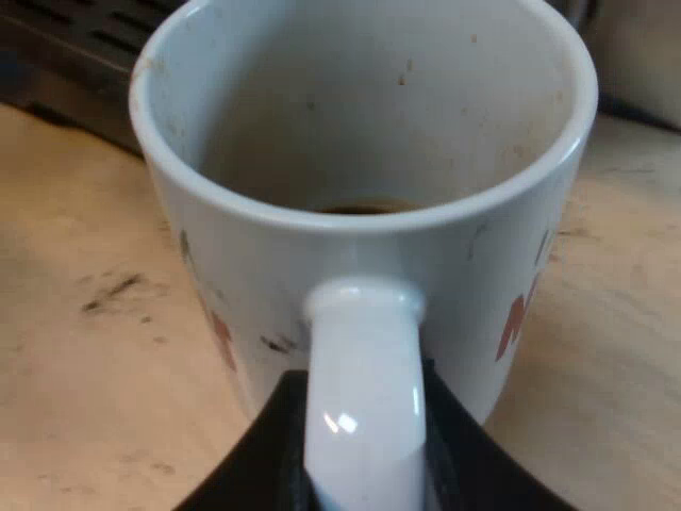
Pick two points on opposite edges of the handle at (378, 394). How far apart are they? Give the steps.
Physical size ~ 1.5 cm
Endpoints: (308, 394), (422, 394)
Apparent size = 422 - 308 = 114 px
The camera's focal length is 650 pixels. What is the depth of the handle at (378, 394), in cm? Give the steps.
Distance = focal length * physical size / apparent size = 650 * 1.5 / 114 = 8.6 cm
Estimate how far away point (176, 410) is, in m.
0.291
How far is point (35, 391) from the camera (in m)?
0.298
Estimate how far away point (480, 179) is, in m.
0.155
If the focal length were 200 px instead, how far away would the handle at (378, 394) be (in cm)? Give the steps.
Distance = focal length * physical size / apparent size = 200 * 1.5 / 114 = 2.6 cm
